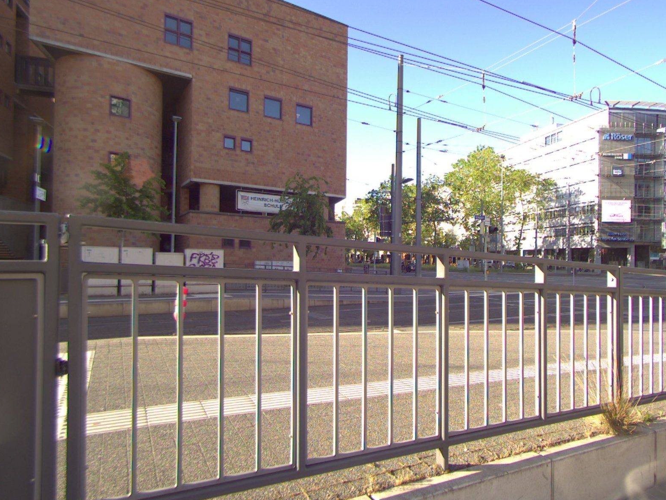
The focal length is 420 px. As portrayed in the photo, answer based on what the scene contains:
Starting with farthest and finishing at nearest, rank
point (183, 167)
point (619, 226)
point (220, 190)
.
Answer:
point (619, 226)
point (220, 190)
point (183, 167)

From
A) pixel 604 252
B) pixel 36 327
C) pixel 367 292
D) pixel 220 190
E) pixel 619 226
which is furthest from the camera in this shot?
pixel 604 252

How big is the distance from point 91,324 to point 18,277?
512cm

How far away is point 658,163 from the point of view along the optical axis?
6301 cm

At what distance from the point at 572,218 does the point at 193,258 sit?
70.8m

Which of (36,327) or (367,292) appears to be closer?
(36,327)

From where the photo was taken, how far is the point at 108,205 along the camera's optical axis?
22021 mm

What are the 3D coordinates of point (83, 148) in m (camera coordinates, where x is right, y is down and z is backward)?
(-14.71, -5.77, -25.99)

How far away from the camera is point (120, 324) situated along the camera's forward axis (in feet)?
28.0

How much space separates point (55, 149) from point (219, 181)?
9479 mm

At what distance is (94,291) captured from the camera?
12.3 m

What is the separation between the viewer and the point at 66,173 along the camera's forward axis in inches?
1027

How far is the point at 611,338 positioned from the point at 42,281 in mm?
13568

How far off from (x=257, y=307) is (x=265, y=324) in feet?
10.4

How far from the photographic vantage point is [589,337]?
19.5 ft

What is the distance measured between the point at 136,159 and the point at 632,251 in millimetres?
73974

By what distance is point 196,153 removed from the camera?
28.9m

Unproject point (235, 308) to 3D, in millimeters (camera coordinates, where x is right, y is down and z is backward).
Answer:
(-2533, 1472, -11203)

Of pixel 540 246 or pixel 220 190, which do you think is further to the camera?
pixel 540 246

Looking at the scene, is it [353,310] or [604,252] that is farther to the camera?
[604,252]

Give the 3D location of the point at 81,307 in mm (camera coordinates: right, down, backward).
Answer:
(-5635, 1247, -9859)

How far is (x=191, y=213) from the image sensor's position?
28.7 metres

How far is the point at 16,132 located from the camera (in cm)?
3554
